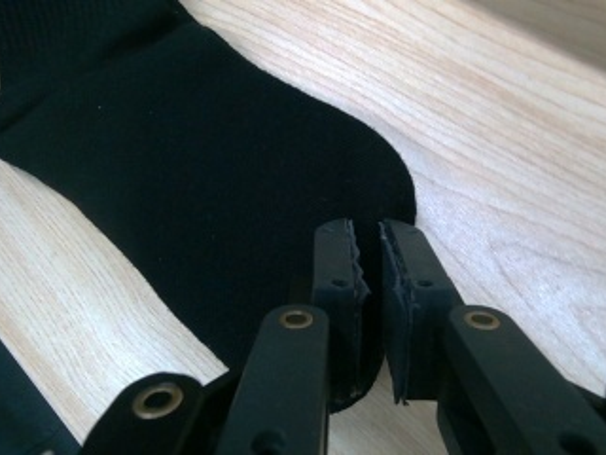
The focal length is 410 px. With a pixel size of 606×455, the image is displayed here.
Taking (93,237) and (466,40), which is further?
(93,237)

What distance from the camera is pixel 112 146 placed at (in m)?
0.155

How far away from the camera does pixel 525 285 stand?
0.372 ft

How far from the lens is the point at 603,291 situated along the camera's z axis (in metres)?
0.108

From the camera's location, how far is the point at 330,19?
0.151 meters

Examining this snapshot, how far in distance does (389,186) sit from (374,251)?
0.76 inches

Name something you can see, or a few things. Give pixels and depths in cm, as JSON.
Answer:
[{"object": "sock", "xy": [184, 171], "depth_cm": 14.0}]

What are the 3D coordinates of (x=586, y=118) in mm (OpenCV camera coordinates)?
(86, -33, 118)

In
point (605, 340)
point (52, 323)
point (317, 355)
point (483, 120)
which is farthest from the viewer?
point (52, 323)

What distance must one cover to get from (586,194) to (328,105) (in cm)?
8.1

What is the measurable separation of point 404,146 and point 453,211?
0.027m

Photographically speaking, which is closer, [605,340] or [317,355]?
[317,355]

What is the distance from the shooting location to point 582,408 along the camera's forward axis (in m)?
0.047

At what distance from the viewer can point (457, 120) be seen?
0.129 meters

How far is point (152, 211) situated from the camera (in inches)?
5.53

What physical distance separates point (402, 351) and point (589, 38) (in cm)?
12.0

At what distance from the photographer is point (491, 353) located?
0.057 meters

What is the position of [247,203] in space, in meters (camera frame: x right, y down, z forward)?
(-0.017, -0.007, 0.127)
